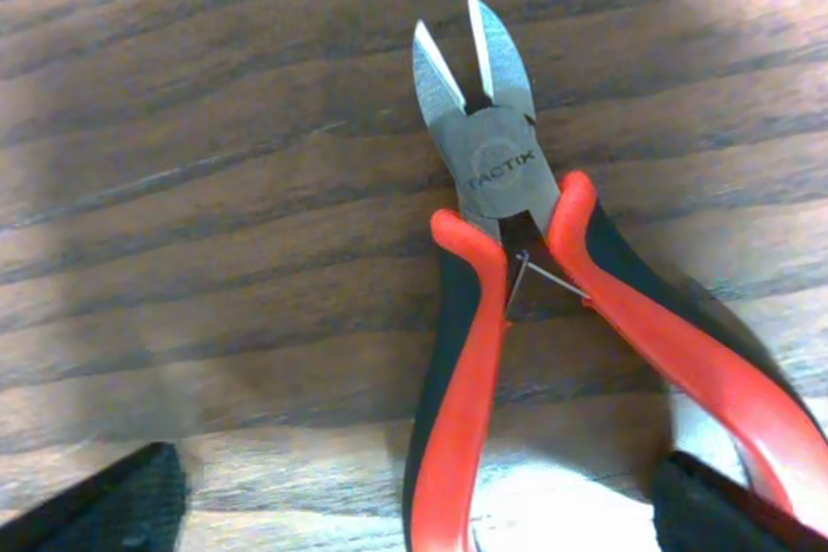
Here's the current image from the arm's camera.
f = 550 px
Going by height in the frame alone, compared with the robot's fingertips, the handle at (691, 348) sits higher.
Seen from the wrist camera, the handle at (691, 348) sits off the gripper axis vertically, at 1 inch up.
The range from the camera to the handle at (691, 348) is 3 inches.
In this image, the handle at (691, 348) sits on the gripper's right.
